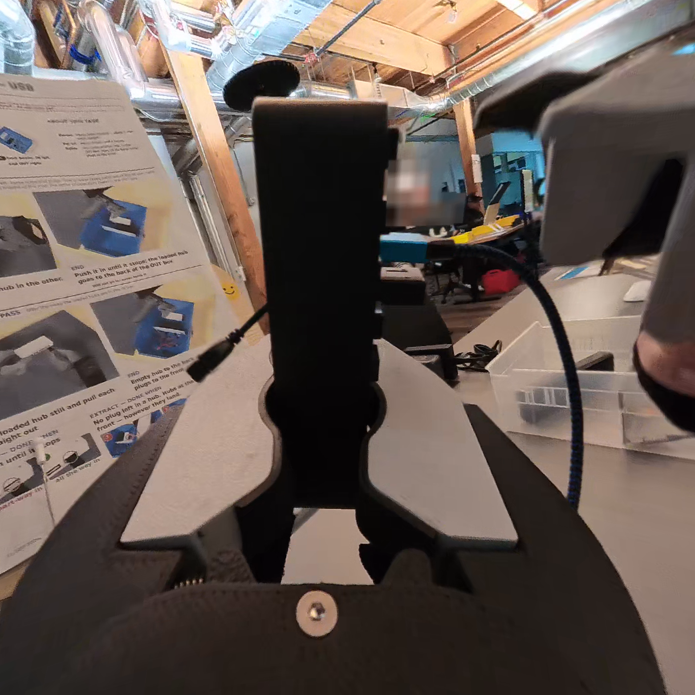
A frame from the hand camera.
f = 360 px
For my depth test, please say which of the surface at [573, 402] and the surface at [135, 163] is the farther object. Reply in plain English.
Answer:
My answer is the surface at [135, 163].
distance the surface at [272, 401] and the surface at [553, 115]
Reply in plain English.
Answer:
It's about 9.1 cm.
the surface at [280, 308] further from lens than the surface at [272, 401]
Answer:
nope
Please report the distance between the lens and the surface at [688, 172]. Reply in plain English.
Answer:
The depth is 8.0 cm.
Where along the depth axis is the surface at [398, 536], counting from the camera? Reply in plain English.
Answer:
It's 6.7 cm away.
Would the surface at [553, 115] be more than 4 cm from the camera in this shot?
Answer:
yep
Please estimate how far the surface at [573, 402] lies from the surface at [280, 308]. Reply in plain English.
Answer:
Roughly 14.7 cm.
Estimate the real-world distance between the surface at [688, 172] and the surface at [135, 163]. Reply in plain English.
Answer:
Roughly 48.7 cm in a straight line.
